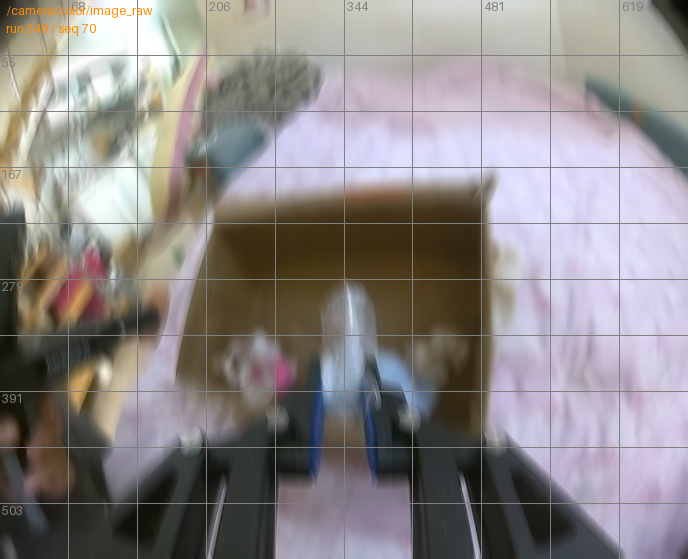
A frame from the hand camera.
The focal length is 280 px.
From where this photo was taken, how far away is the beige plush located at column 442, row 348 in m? roughly 0.227 m
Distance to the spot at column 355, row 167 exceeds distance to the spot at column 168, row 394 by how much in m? roughly 0.307 m
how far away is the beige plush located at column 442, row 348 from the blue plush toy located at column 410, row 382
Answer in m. roughly 0.044 m
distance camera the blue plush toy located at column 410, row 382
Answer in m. roughly 0.207 m
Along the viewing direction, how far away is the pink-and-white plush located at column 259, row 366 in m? roughly 0.263 m
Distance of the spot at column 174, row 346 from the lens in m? roughly 0.393 m
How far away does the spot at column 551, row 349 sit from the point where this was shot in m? roughly 0.242 m
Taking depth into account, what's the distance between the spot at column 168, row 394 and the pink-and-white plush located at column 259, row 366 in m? roughly 0.193 m
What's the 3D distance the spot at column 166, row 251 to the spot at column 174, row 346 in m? roughly 1.791 m
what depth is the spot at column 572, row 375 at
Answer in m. roughly 0.214 m
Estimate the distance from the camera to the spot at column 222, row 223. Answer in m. roughly 0.294 m
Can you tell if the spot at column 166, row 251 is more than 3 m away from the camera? nope
